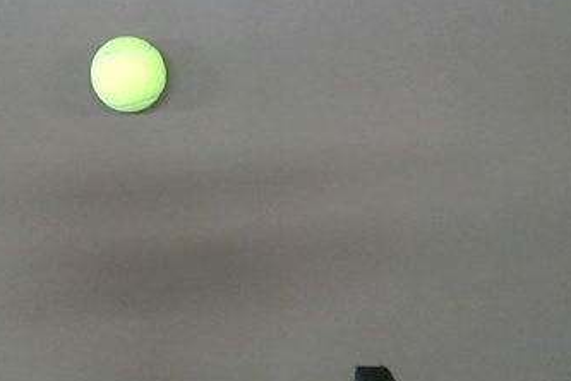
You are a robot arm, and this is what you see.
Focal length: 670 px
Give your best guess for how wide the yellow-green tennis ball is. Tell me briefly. About 6 cm across.
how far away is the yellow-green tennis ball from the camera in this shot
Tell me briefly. Somewhere near 58 cm.
